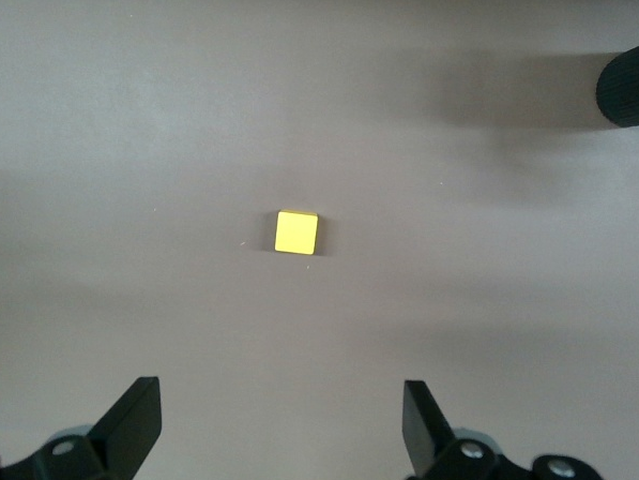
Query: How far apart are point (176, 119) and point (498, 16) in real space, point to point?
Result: Looks like 44.0cm.
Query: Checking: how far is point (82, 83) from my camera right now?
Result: I'd estimate 54.5cm.
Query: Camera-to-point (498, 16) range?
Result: The depth is 53.0cm.
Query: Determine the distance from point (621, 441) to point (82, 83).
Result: roughly 92.1cm
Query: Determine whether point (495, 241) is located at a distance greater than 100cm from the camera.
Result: nope
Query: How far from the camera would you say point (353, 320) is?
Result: Looks like 59.2cm.
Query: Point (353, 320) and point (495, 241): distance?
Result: Approximately 22.5cm.
